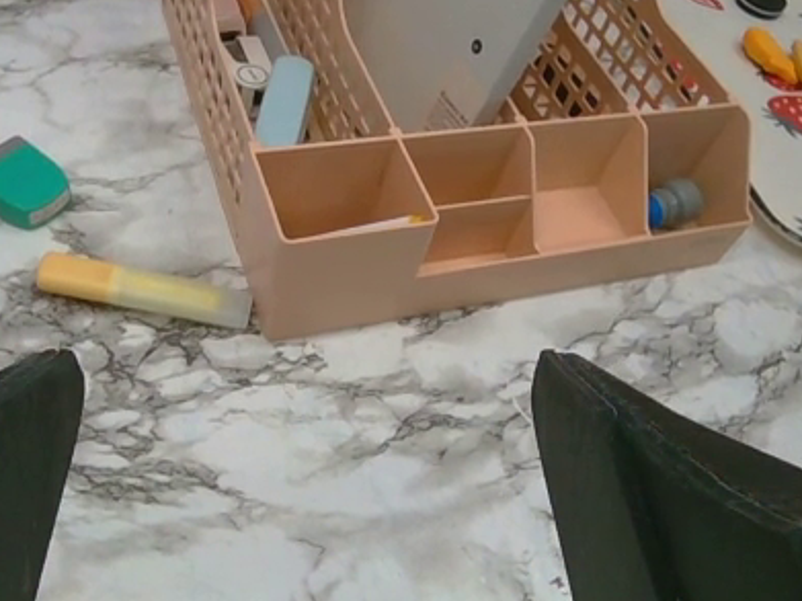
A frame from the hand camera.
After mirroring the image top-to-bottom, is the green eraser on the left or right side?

Left.

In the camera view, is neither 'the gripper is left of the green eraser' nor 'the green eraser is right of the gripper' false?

No.

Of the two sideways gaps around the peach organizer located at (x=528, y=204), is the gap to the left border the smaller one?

No.

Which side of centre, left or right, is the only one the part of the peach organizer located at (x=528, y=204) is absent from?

Left.

